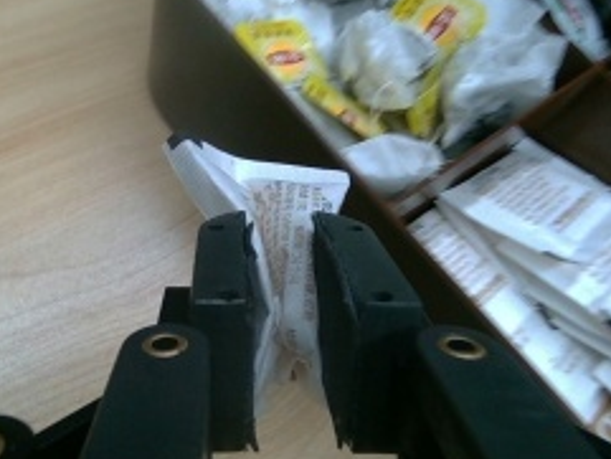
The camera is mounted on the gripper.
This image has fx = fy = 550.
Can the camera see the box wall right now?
Yes.
